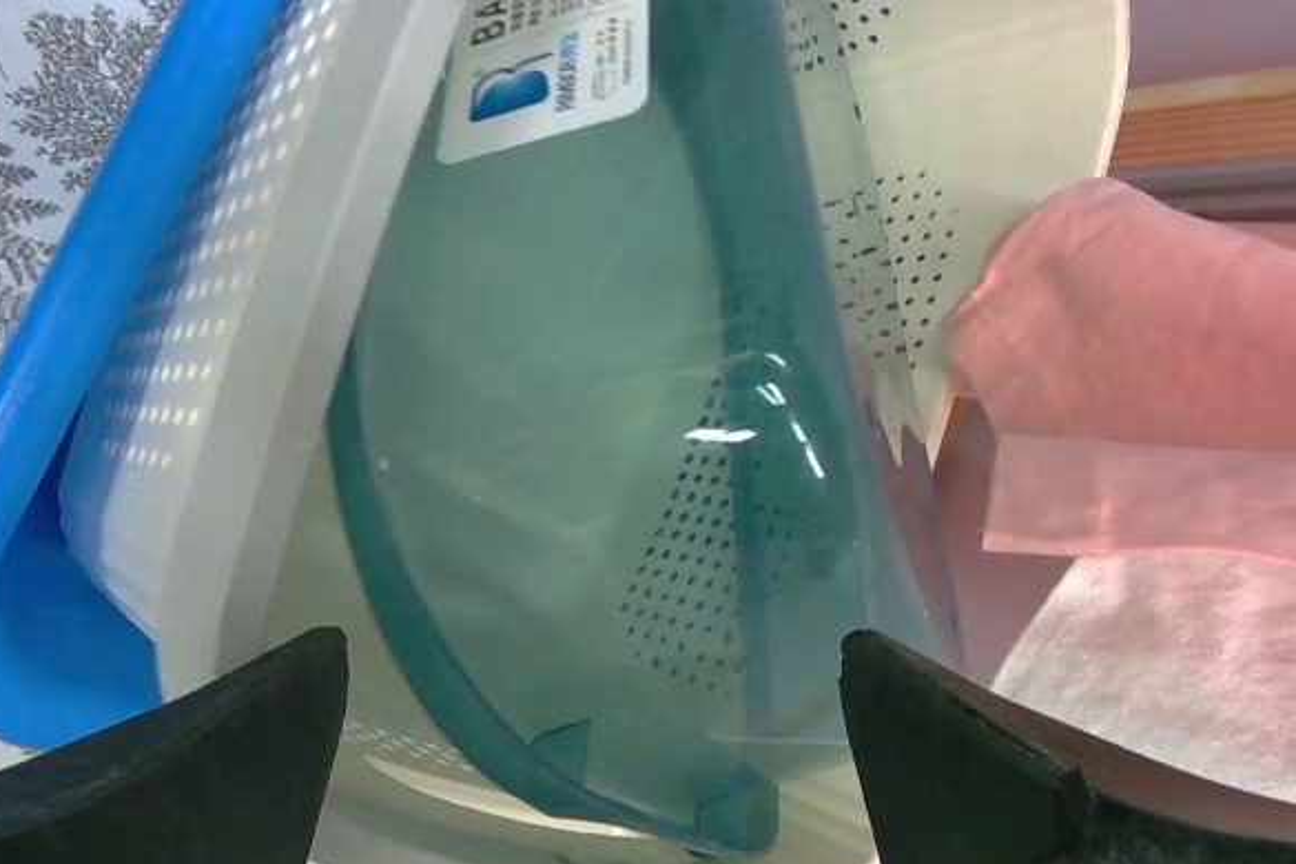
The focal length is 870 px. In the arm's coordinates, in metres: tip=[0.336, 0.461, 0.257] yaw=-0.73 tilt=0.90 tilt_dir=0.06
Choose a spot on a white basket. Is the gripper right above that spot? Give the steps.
White basket: pixel (982, 156)
Spot straight below the gripper: (167, 455)
Gap right in the image ≈ 0.317 m
Gap up in the image ≈ 0.117 m
Image right, in the arm's axes = (cos(yaw), sin(yaw)) = (cos(-0.73), sin(-0.73)) = (0.745, -0.667)
Image up, in the arm's axes = (-sin(yaw), cos(yaw)) = (0.667, 0.745)
Move = gap right × image right + gap up × image up = 0.317 × (0.745, -0.667) + 0.117 × (0.667, 0.745) = (0.314, -0.124) m
New position = tip + move = (0.336, 0.461) + (0.314, -0.124) = (0.650, 0.337) m
Length of the move = √(0.314² + (-0.124)²) = 0.338 m
Lined up (within 0.02 m)? 0.338 ≥ 0.02, so no
